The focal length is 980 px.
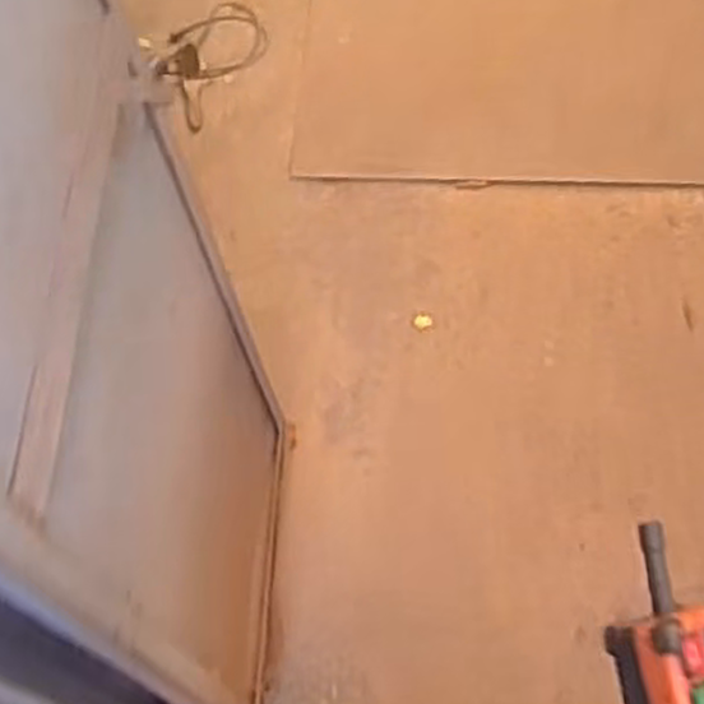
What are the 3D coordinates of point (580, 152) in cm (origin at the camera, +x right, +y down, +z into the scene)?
(47.6, -41.7, 200.6)

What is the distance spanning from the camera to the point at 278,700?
1.563 m

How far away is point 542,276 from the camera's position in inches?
74.47

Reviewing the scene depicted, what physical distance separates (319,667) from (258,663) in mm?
112

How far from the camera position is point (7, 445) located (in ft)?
2.171

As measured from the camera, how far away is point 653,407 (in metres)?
1.762

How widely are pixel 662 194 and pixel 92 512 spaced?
4.915ft

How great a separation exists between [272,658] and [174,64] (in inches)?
50.57

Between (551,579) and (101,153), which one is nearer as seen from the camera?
(101,153)

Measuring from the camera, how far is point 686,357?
180.7cm

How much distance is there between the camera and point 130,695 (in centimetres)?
115.1

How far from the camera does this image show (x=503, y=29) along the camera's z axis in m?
2.145

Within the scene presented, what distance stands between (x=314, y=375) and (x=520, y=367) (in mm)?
381

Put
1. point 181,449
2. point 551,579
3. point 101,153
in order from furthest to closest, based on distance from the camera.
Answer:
point 551,579
point 181,449
point 101,153

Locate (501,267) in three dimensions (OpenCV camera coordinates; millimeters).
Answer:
(294, -169, 1906)

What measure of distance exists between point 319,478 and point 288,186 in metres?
0.637

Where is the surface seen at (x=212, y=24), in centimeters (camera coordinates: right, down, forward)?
(-31.7, -75.0, 220.2)

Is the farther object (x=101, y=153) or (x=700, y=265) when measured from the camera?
(x=700, y=265)

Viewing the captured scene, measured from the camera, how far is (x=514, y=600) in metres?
1.637

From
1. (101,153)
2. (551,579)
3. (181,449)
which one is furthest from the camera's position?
(551,579)

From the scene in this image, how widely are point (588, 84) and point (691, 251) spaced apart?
1.459 ft

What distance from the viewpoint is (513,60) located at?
2112mm
